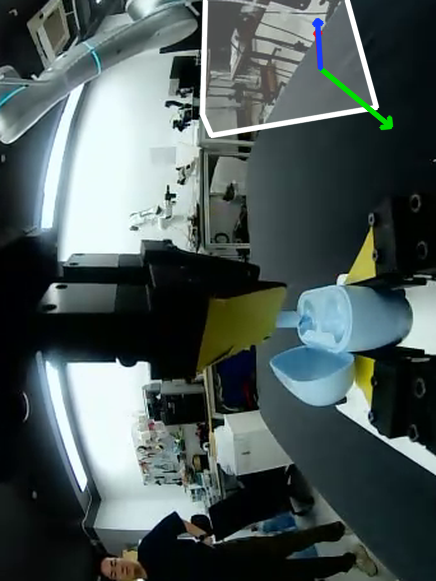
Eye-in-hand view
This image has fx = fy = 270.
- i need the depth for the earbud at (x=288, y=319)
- approximately 0.1 meters
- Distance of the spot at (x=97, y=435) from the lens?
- approximately 2.9 meters
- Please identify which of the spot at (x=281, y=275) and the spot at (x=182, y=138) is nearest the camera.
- the spot at (x=281, y=275)
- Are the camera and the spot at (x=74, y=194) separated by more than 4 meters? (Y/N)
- N
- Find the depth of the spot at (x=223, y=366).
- approximately 2.8 meters
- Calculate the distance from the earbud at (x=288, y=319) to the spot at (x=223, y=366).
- approximately 2.8 meters
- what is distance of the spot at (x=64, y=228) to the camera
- approximately 2.8 meters
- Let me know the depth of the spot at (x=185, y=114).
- approximately 2.5 meters
